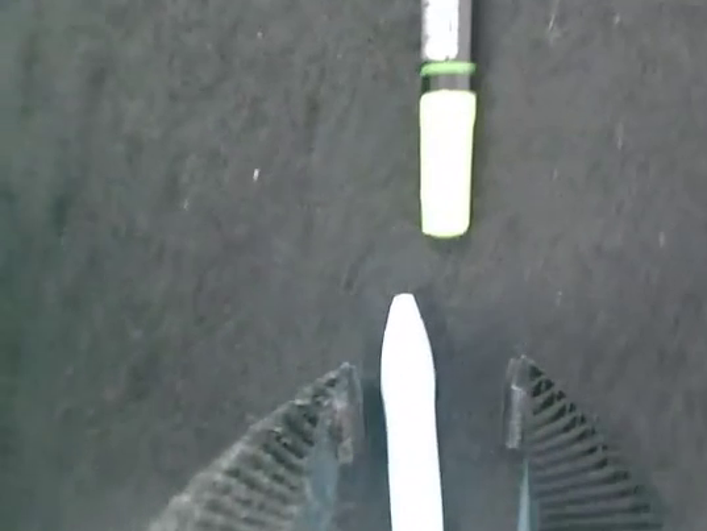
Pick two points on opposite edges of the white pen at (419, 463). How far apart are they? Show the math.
Real size ≈ 1.1 cm
Edges: (387, 465), (439, 462)
Size in the image = √((439 − 387)² + (465 − 462)²) = 52 px
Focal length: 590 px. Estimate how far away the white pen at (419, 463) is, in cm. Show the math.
Depth = focal length × real size ÷ size in the image = 590 × 1.1 ÷ 52 = 12.5 cm
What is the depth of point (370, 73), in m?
0.120
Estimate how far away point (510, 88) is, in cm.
12.2
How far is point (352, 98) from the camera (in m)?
0.121
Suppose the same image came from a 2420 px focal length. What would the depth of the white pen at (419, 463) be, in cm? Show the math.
Depth = focal length × real size ÷ size in the image = 2420 × 1.1 ÷ 52 = 51.2 cm
